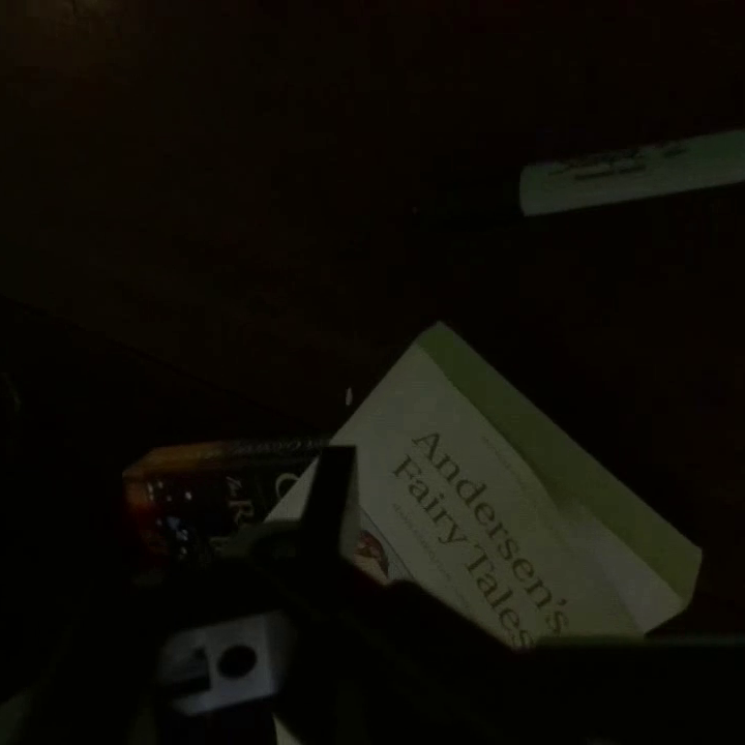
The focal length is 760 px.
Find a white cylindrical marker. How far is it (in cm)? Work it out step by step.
Location: (654, 172)
Edge pixels: (602, 153), (610, 203)
Size in pixels = sqrt((610 - 602)^2 + (203 - 153)^2) = 51 px
True size ≈ 1.8 cm
Depth = focal length * true size / size in pixels = 760 * 1.8 / 51 = 26.8 cm
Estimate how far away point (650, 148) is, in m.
0.259
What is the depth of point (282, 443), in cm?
37.0
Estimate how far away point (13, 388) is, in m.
0.510
